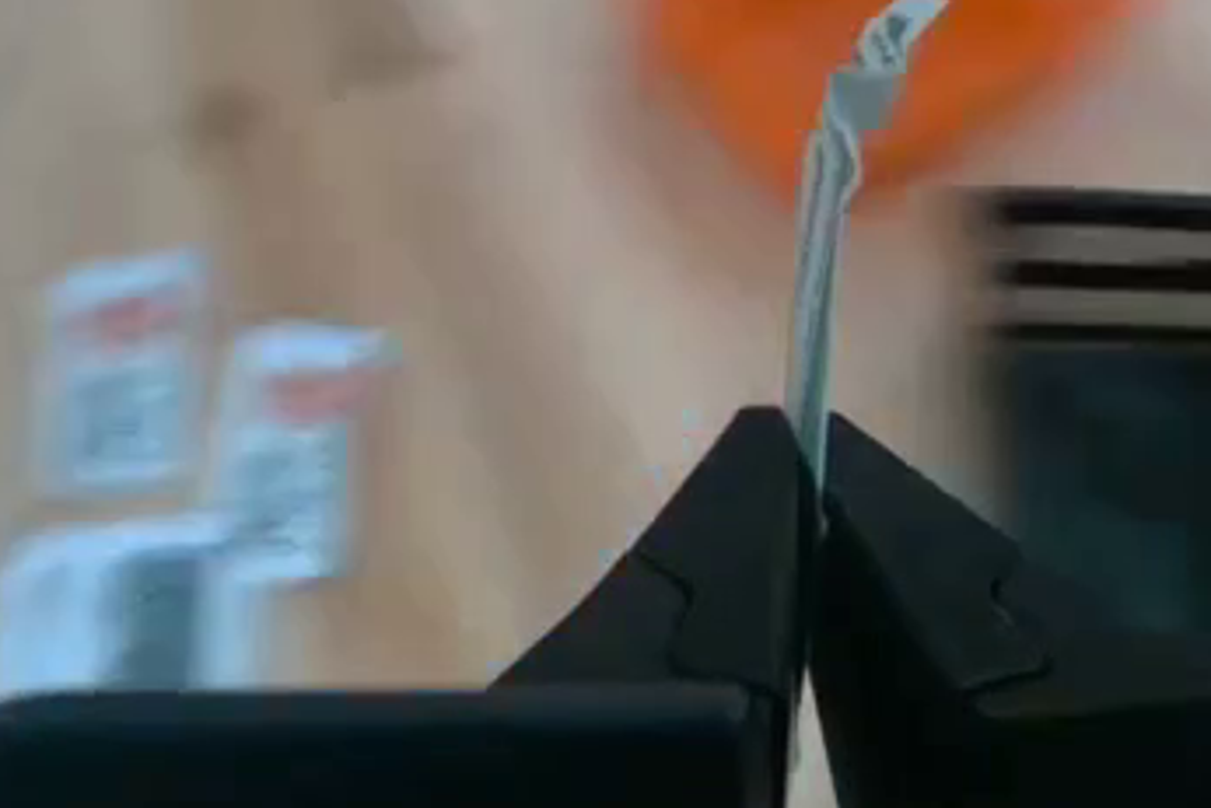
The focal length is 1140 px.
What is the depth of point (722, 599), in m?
0.07
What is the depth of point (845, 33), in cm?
36.3
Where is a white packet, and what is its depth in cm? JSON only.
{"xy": [117, 383], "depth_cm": 28.4}
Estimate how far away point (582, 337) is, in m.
0.30
